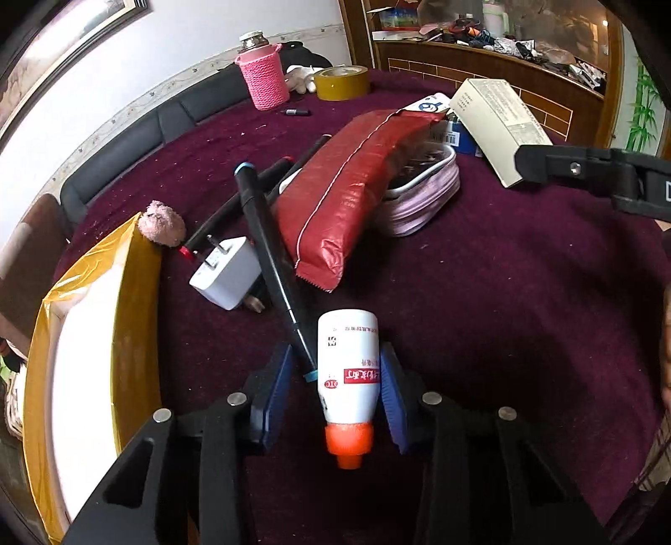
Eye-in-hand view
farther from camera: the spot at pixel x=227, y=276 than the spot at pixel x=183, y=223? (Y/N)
N
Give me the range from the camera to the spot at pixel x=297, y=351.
12.0 centimeters
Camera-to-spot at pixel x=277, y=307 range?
13.1 centimeters
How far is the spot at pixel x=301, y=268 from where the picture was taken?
14.1 centimeters
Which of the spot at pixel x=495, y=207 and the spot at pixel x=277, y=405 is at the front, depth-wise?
The spot at pixel x=277, y=405
